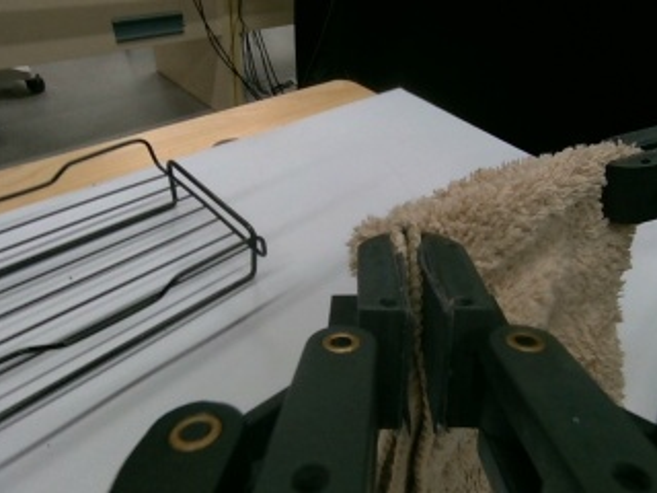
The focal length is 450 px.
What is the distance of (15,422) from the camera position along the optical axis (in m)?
0.241

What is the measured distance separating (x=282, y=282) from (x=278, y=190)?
115mm

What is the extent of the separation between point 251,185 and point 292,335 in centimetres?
17.2

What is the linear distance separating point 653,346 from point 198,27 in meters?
1.559

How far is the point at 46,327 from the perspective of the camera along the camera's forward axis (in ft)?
0.933

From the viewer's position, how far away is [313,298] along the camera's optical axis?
316mm

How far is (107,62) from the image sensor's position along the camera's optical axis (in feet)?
6.690

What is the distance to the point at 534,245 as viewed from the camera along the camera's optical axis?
0.431 ft

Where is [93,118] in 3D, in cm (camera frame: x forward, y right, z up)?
(168.4, -85.3, 46.8)

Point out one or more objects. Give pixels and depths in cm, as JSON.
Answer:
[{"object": "towel", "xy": [530, 247], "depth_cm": 13.1}, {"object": "rack", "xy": [81, 278], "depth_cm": 31.6}, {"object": "counter", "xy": [358, 155], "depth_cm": 46.8}]

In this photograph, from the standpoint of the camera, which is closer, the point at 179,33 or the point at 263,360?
the point at 263,360

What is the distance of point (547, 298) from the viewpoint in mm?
131

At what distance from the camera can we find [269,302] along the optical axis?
0.312 m

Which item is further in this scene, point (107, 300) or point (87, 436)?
point (107, 300)

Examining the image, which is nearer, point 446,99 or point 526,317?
point 526,317

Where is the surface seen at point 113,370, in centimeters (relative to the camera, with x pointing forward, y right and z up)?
(26.7, -12.3, -7.2)

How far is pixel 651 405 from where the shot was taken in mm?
269

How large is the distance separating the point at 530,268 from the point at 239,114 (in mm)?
482
